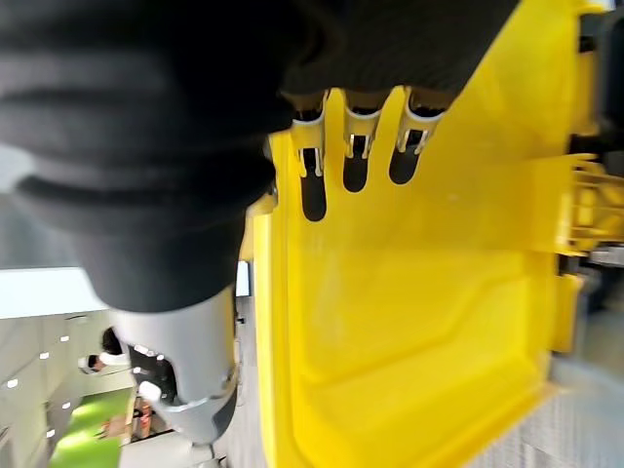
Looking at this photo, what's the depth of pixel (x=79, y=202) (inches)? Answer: About 2 inches
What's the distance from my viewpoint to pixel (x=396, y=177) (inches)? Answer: About 6 inches
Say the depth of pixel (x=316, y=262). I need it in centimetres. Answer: About 17 centimetres
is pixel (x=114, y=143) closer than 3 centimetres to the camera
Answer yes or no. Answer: No
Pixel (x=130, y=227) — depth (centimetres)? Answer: About 6 centimetres
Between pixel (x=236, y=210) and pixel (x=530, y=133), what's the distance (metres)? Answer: About 0.29 metres
